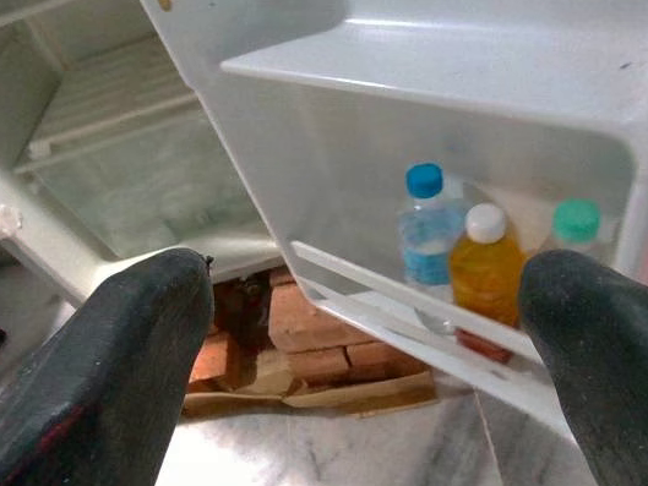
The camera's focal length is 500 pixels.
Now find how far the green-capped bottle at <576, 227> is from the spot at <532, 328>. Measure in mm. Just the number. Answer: 295
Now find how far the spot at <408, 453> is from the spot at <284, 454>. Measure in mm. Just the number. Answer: 205
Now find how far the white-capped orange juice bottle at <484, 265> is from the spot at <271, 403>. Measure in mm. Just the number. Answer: 591
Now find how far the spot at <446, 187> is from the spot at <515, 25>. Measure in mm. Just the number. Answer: 153
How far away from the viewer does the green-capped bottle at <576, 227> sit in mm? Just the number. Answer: 354
